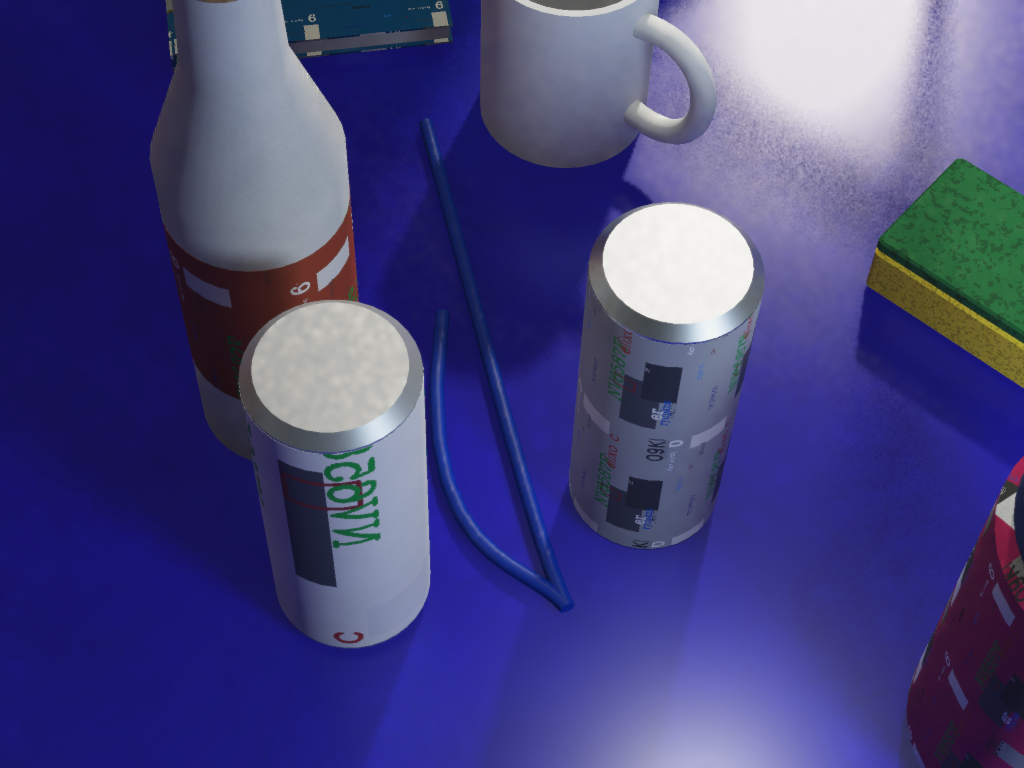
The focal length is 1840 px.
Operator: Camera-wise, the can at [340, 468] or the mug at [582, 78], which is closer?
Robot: can
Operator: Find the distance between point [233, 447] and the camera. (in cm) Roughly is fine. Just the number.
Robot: 66
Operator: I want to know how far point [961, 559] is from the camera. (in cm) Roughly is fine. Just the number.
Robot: 65
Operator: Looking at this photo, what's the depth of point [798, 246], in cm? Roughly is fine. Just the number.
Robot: 73
